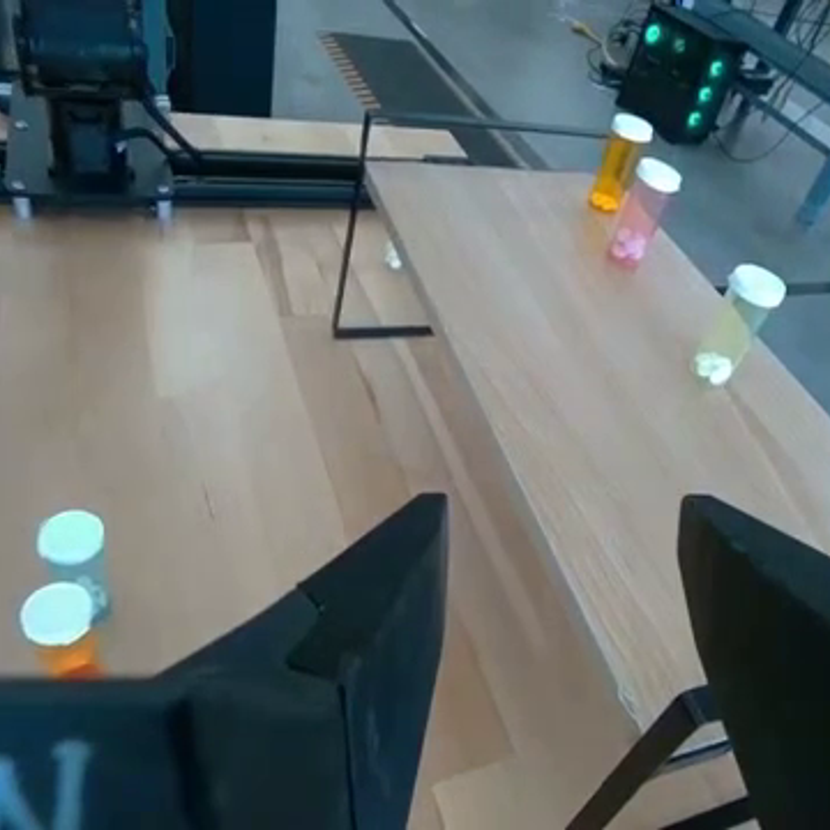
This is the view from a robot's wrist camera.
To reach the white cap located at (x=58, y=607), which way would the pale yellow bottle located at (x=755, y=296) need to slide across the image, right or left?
Left
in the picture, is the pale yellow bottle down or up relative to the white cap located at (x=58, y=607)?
Up
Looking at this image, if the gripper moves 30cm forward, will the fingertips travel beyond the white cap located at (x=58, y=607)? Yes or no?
Yes
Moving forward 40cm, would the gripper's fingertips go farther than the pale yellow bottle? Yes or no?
Yes
